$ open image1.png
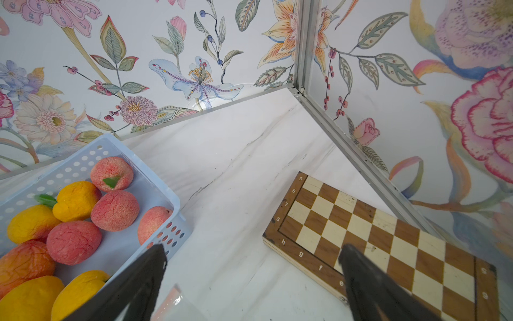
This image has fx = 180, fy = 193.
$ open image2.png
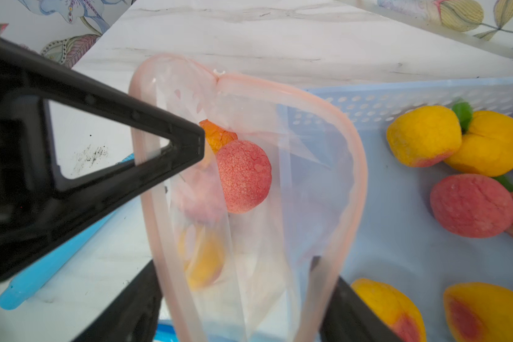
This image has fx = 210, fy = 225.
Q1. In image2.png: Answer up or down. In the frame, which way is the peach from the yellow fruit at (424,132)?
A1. Down

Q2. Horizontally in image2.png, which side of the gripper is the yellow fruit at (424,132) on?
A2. Right

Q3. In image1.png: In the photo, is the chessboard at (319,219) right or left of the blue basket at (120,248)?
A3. Right

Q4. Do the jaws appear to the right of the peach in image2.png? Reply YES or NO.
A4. NO

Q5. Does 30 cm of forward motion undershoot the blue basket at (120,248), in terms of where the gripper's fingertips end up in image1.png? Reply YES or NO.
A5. NO

